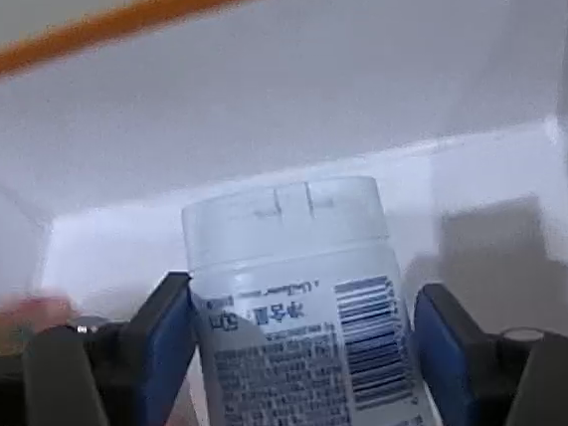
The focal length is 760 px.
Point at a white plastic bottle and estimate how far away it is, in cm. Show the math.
Location: (303, 318)
Edges: (200, 349), (406, 326)
Apparent size = sqrt((406 - 200)**2 + (349 - 326)**2) = 207 px
True size ~ 3.7 cm
Depth = focal length * true size / apparent size = 760 * 3.7 / 207 = 13.6 cm
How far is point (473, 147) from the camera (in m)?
0.33
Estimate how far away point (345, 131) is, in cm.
33.5
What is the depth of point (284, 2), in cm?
26.8
